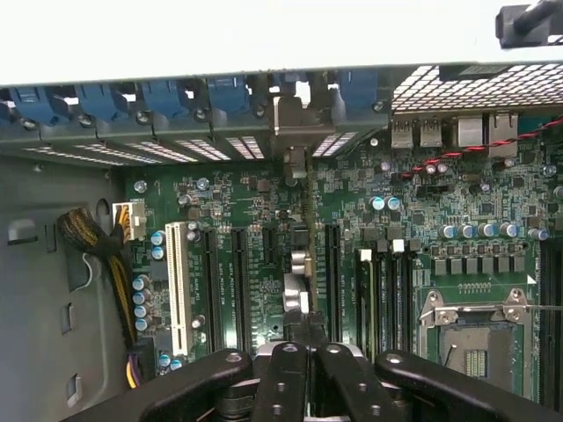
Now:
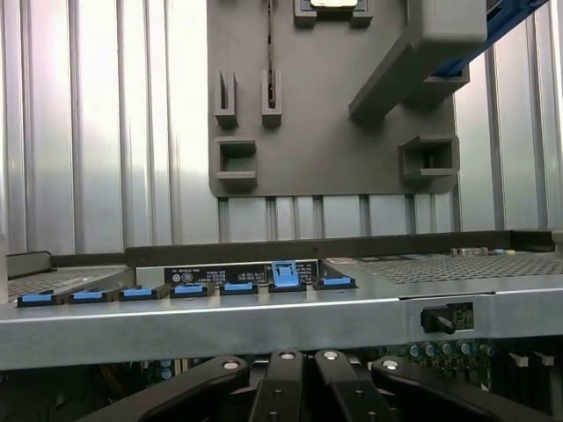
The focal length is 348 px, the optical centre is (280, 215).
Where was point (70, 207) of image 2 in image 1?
hidden
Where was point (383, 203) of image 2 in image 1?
hidden
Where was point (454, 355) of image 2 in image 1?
[496, 241]
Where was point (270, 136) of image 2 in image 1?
out of view
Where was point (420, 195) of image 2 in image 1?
hidden
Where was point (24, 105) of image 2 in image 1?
out of view
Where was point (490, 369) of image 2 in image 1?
[539, 258]
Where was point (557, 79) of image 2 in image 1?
out of view
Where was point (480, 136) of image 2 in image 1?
out of view
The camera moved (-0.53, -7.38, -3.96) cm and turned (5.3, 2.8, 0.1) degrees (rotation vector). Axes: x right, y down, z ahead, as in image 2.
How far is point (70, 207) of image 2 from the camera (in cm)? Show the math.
In image 1: hidden, so can't triangulate
Depth ≈ 28.6 cm
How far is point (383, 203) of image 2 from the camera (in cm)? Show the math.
In image 1: hidden, so can't triangulate
Depth ≈ 29.7 cm
